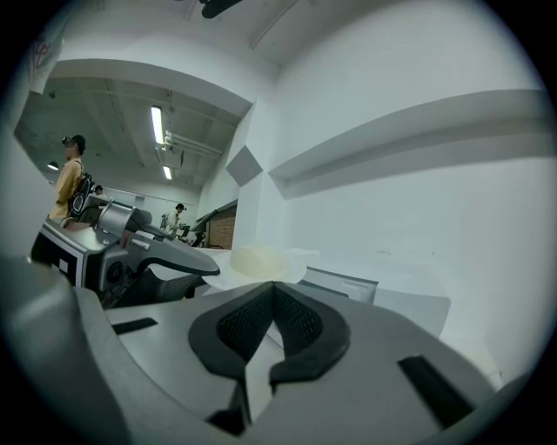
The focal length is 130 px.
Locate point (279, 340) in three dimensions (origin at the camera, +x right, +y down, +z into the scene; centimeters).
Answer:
(0.5, 32.5, 28.0)

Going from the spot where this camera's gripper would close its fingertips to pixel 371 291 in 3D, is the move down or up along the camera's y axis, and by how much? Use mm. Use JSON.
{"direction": "down", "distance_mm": 56}

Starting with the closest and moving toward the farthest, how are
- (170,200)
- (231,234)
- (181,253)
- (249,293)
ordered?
(249,293) → (181,253) → (231,234) → (170,200)

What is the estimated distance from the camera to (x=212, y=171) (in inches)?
132.52

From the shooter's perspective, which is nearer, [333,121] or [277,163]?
[333,121]

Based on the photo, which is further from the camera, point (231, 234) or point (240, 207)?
point (231, 234)

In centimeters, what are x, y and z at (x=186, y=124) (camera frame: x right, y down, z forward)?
(-206.8, -216.0, 224.4)

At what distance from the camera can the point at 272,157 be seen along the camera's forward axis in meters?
0.825

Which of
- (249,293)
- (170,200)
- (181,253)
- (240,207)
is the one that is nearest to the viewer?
(249,293)

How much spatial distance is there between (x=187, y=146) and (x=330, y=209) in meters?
3.488

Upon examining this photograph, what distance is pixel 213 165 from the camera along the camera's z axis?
347.4cm

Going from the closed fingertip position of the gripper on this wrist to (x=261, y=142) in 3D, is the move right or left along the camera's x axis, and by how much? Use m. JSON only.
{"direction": "left", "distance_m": 0.106}

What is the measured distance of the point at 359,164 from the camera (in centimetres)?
52.6

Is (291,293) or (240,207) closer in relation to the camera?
(291,293)

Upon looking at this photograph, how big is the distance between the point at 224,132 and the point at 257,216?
2.785m

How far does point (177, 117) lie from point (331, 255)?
12.061ft

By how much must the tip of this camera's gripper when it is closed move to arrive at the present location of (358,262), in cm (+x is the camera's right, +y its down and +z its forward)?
(33.5, 12.4, 36.8)

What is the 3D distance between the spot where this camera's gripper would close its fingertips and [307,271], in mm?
176

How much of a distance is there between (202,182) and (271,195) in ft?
15.870

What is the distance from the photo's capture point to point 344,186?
0.578 m

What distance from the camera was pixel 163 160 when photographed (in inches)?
122.95

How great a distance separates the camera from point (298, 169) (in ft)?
2.521

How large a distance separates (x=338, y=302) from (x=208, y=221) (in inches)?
50.86

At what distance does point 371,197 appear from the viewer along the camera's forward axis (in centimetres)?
47.2

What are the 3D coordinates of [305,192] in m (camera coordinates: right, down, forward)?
(0.165, -0.165, 0.778)

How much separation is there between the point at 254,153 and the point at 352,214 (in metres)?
0.682

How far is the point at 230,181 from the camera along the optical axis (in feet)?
5.741
